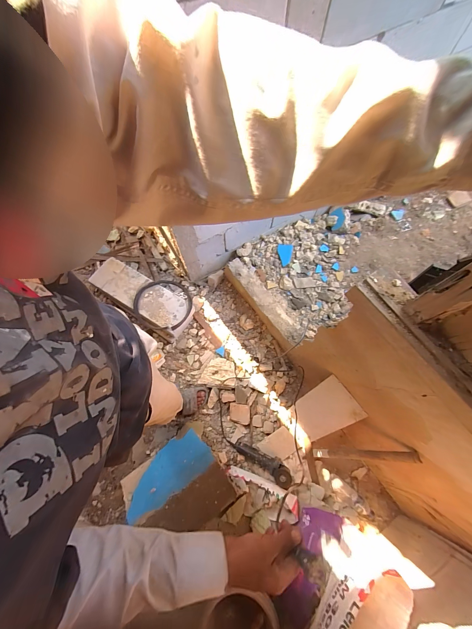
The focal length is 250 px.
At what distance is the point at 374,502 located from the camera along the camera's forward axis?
3.922ft

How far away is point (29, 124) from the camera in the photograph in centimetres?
15.4

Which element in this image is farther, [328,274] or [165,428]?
[328,274]

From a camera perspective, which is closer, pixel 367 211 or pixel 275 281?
pixel 275 281

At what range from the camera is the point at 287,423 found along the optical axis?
1.29 meters

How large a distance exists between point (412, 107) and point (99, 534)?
0.55 metres

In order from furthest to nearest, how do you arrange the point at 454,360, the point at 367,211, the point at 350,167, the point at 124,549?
the point at 367,211
the point at 454,360
the point at 124,549
the point at 350,167

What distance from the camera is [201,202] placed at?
0.19 meters

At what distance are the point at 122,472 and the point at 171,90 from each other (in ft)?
4.95

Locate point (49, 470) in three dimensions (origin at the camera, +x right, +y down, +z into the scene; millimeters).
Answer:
(-152, 127, 201)

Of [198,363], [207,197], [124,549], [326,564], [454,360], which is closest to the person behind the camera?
[207,197]

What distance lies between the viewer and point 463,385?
1.636 feet

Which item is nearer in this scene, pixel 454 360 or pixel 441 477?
pixel 454 360

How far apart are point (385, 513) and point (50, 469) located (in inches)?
60.06

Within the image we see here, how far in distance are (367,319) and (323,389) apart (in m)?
0.56

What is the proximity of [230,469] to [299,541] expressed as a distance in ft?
3.08

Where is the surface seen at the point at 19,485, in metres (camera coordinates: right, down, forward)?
(-0.158, 0.125, 0.182)

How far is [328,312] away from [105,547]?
1.38m

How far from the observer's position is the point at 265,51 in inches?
7.08

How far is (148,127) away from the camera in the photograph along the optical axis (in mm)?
163

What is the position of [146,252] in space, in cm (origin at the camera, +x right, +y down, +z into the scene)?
(-60.8, -42.3, 168.1)

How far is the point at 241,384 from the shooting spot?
1359 mm

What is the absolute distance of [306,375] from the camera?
1260mm
